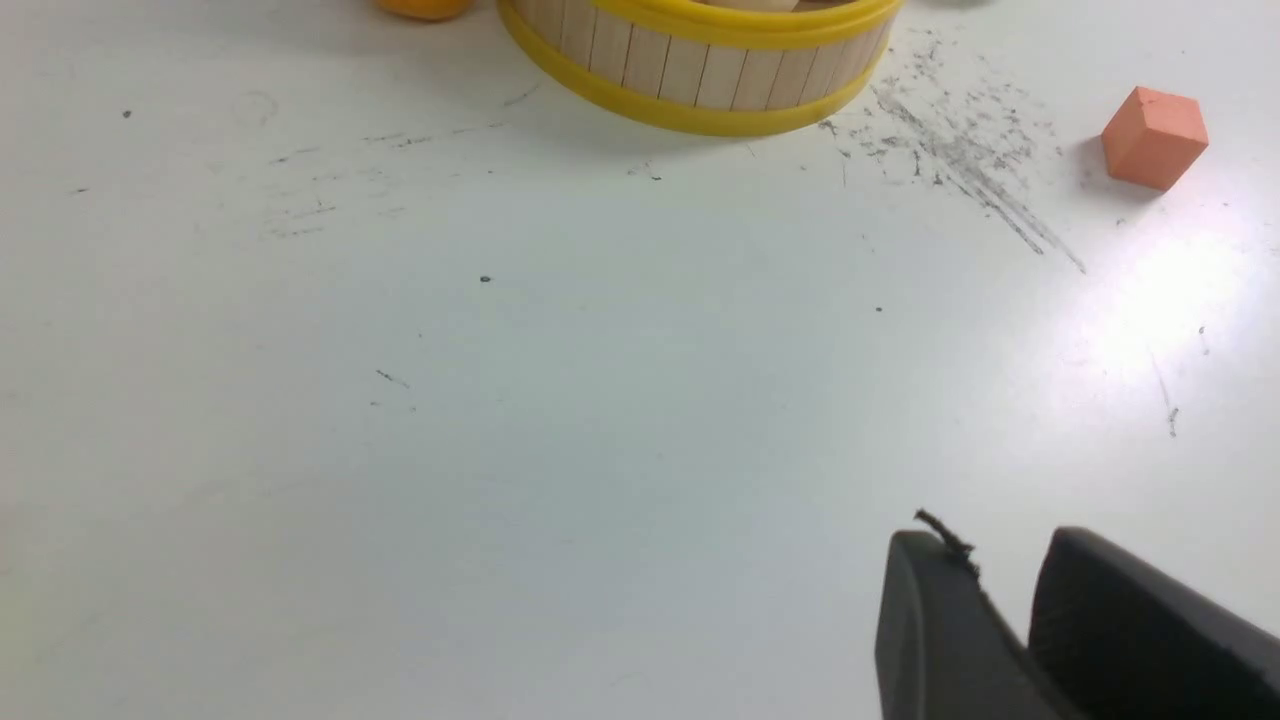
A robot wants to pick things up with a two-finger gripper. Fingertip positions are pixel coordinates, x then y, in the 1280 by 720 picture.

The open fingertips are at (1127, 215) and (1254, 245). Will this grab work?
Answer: No

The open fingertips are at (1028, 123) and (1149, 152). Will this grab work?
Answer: No

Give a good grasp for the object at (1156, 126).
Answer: [[1076, 133], [1207, 160]]

